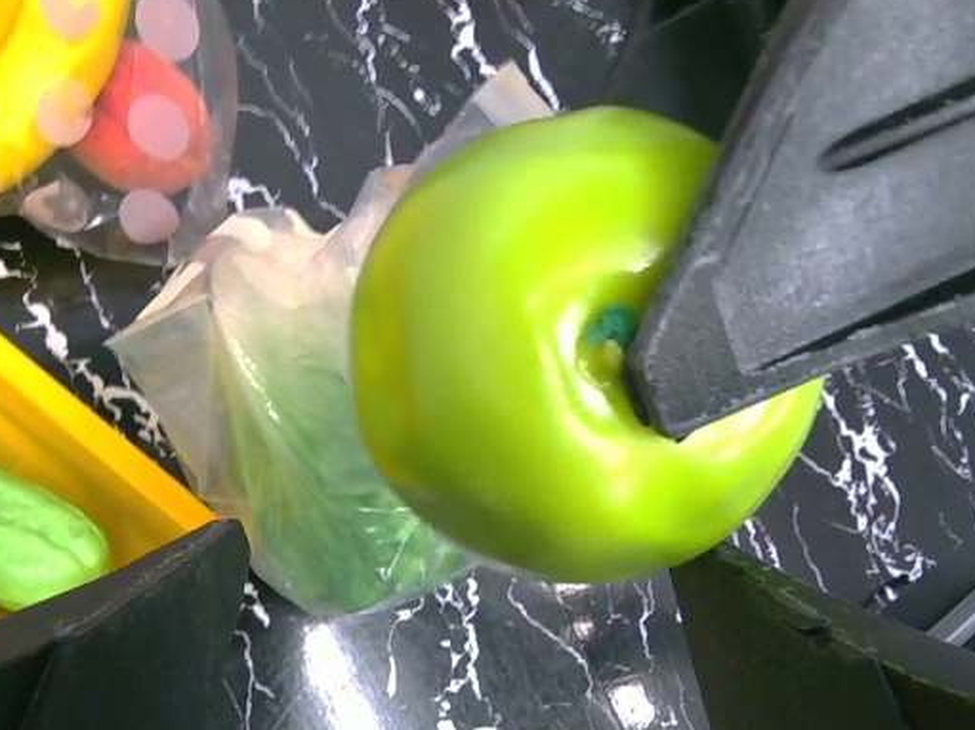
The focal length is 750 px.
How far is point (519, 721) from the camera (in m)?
0.38
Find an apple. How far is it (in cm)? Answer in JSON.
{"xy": [521, 349], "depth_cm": 9.4}
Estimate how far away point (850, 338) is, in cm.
9.3
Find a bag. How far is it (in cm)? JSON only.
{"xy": [277, 427], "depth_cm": 25.2}
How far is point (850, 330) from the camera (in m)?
0.09
